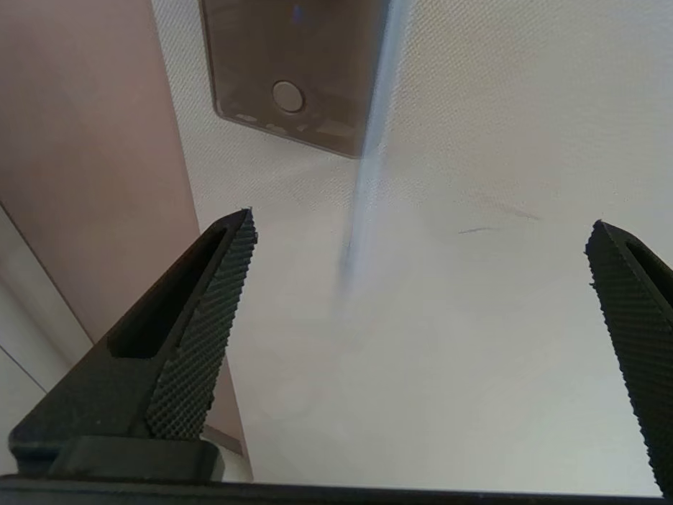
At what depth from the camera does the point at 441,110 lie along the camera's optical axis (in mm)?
219

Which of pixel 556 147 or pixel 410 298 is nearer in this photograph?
pixel 556 147

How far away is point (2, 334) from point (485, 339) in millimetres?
587

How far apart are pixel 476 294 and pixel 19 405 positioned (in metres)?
0.657

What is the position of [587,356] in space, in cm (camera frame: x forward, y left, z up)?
(28.7, -16.4, -6.8)

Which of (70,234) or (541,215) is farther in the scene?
(70,234)

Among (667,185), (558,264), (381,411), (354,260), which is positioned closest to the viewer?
(667,185)

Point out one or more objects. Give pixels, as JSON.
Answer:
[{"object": "brown backplate", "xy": [290, 65]}]

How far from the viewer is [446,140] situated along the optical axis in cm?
22.8

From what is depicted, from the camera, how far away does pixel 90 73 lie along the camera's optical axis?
363mm

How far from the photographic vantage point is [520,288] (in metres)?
0.273

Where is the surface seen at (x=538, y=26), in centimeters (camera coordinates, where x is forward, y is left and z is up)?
(17.3, -7.9, 8.8)

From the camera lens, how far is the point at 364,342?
1.295ft

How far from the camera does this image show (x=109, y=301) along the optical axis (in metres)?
0.668

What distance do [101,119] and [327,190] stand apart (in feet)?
0.745

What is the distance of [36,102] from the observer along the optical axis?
415 millimetres

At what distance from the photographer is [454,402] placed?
1.318ft

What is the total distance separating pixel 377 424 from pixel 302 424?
13.9 centimetres
